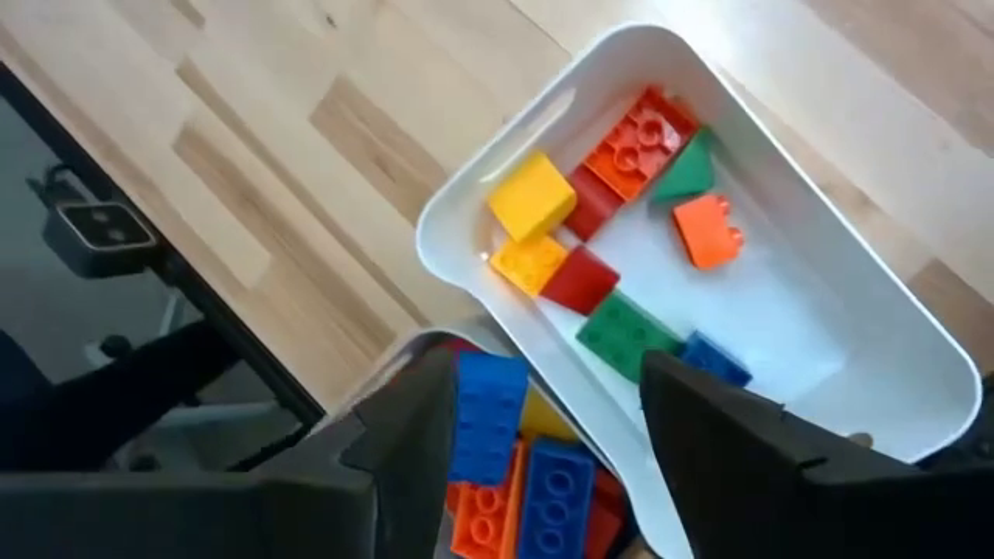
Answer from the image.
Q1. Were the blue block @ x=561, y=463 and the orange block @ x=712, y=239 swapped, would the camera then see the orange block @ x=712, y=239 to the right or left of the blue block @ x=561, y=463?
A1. Left

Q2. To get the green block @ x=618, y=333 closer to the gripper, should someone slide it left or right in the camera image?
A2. Left

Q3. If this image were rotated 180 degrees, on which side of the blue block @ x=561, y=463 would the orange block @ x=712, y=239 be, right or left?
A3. Left

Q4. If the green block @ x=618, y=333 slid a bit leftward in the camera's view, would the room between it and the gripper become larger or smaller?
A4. Smaller

